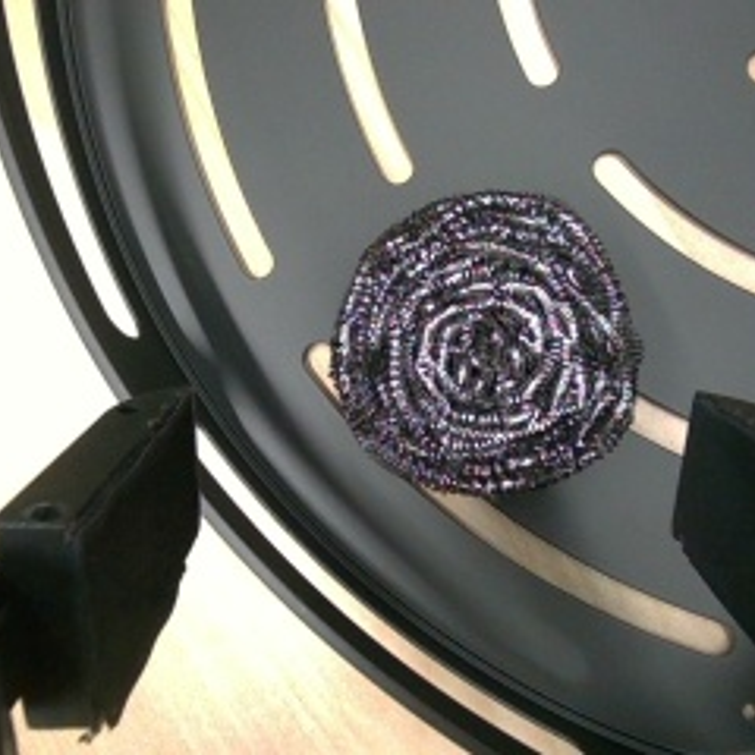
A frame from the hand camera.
The width across the steel-wool scourer located at <486, 338> works out to 0.055m.
Given the dark quarter-round tray located at <677, 95> and the steel-wool scourer located at <486, 338>, the farther one from the lens is the dark quarter-round tray.
